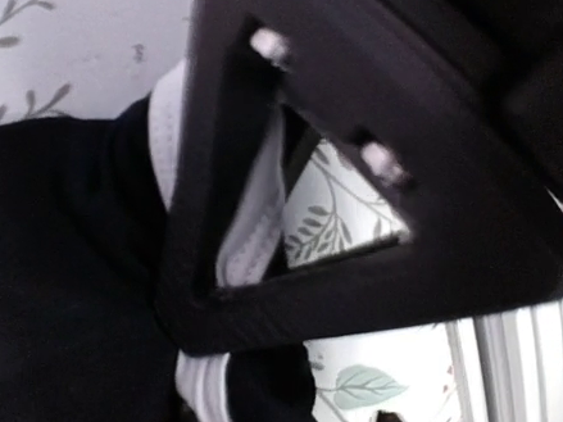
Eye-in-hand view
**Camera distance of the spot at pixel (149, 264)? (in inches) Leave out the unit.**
3.7

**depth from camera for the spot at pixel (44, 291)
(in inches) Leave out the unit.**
3.2

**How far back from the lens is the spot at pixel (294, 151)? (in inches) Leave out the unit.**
3.5

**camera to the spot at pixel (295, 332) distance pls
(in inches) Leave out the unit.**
2.8

